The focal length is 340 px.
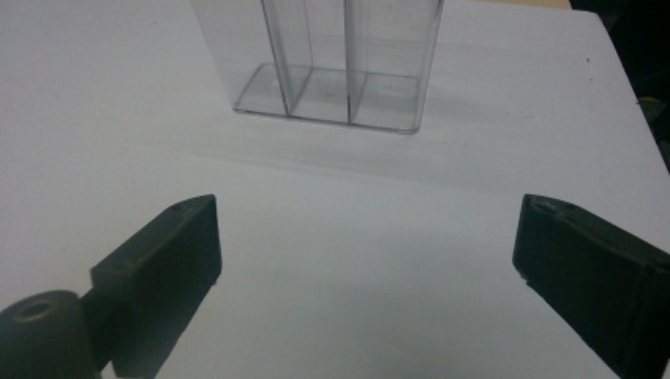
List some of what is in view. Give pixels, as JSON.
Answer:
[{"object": "clear holder", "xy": [335, 63]}]

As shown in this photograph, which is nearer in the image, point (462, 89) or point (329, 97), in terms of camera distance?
point (329, 97)

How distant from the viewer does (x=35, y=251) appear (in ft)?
0.59

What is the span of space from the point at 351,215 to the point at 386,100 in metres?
0.08

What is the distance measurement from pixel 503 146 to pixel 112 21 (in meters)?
0.37

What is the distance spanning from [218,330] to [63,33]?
343 mm

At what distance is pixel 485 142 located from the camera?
0.21 meters

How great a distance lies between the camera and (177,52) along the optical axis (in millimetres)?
291

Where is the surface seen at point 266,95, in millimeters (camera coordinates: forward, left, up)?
(227, 45, 62)

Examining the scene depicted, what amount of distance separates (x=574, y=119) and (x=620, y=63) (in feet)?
0.26

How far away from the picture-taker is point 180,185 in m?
0.20

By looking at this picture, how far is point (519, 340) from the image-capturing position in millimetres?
138

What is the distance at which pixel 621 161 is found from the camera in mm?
193

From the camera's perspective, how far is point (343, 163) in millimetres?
204

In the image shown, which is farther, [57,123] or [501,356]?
[57,123]

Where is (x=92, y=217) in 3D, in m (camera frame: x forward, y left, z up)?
(0.191, 0.136, -0.016)

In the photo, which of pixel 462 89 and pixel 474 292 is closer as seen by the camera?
pixel 474 292

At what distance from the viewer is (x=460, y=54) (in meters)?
0.27
